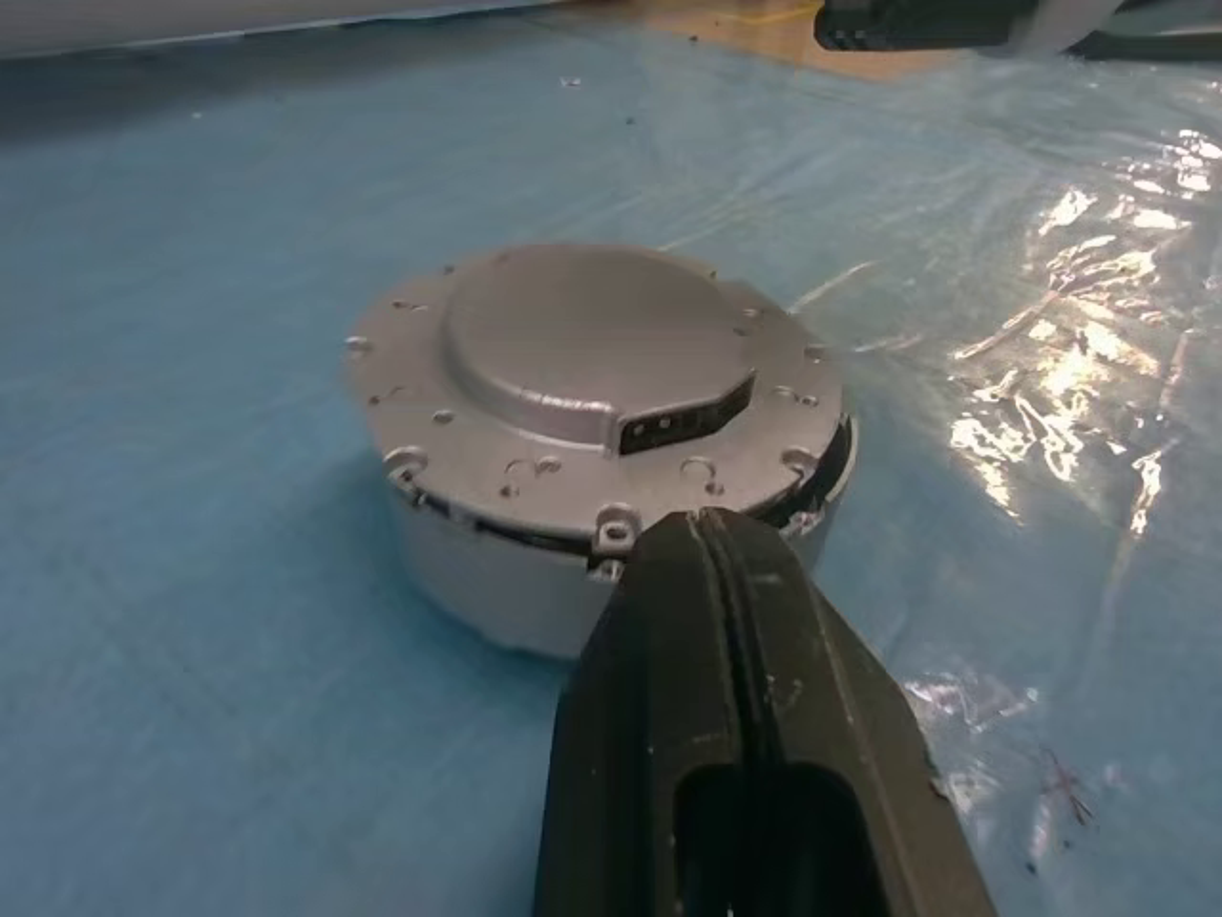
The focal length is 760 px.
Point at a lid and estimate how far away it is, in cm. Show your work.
Location: (592, 354)
Edge pixels: (358, 392), (841, 392)
Apparent size = 841 - 358 = 483 px
Real size ~ 8.4 cm
Distance = focal length * real size / apparent size = 760 * 8.4 / 483 = 13.2 cm
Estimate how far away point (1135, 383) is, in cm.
22.9
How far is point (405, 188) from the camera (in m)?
0.303
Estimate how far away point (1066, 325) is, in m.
0.255
